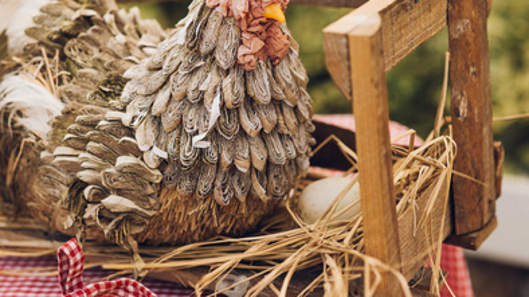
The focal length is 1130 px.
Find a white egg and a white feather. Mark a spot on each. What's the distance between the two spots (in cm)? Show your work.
White egg: pixel (326, 198), depth ≈ 94.5 cm
White feather: pixel (15, 7), depth ≈ 103.1 cm
Offset across the image ≈ 32.2 cm
Depth offset = 103.1 − 94.5 = 8.6 cm
Distance = √(offset across the image² + depth offset²) = √(32.2² + 8.6²) = 33.3 cm
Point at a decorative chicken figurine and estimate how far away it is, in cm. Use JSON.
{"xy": [145, 106], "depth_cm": 89.2}
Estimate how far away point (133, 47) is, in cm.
96.4
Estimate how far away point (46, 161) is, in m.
0.925
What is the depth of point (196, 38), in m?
0.865
